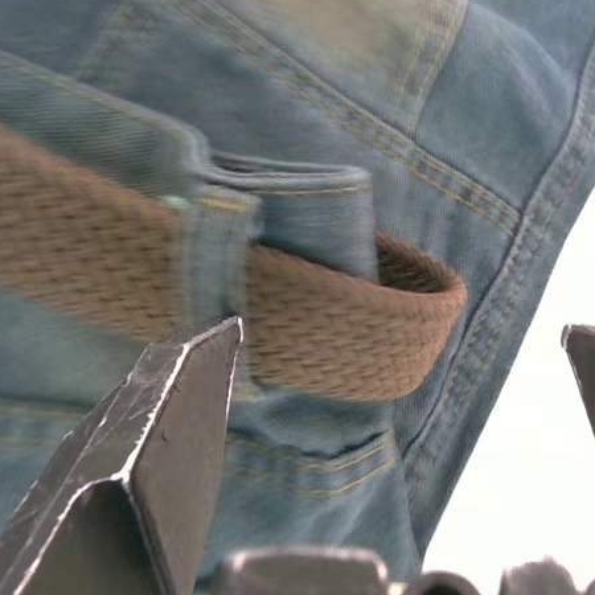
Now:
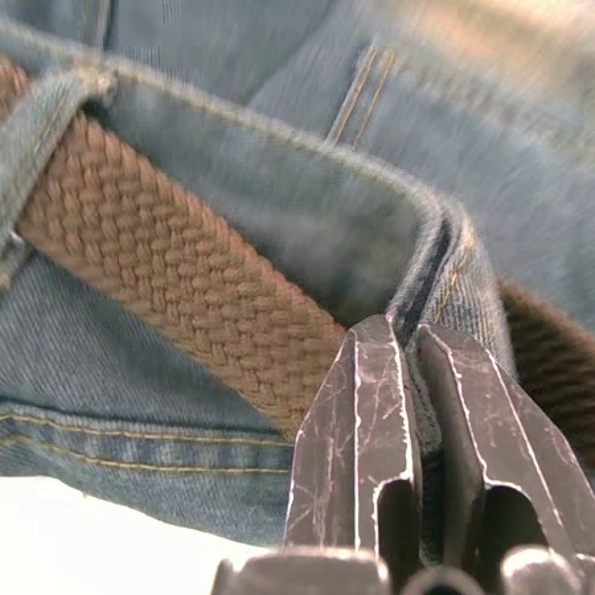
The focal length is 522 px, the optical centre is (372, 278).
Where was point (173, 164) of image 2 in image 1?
out of view
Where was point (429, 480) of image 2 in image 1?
on the gripper
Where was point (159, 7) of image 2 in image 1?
out of view
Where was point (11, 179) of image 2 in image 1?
out of view
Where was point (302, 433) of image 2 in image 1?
on the gripper
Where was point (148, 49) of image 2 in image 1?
out of view
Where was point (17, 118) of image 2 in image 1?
out of view
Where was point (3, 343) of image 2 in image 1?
out of view
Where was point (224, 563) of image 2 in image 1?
on the gripper
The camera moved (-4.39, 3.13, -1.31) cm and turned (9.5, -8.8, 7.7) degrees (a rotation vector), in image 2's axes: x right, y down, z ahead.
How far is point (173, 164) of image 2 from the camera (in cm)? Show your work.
Same point in image 1: out of view, so can't triangulate
Estimated depth: about 12.1 cm
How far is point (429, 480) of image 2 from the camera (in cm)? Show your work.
Same point in image 1: it moves with the camera, so can't triangulate
Estimated depth: about 6.9 cm
